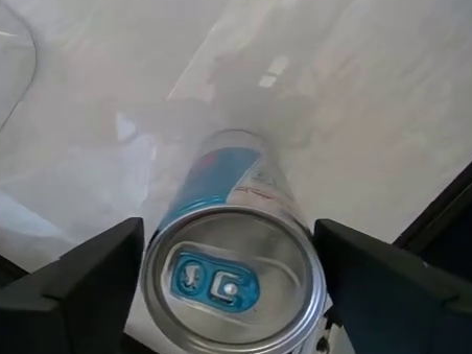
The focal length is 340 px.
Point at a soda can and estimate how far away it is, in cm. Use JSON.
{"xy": [233, 277], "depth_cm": 9.3}
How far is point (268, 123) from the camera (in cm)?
21.3
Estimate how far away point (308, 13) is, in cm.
19.3
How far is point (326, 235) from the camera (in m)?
0.098
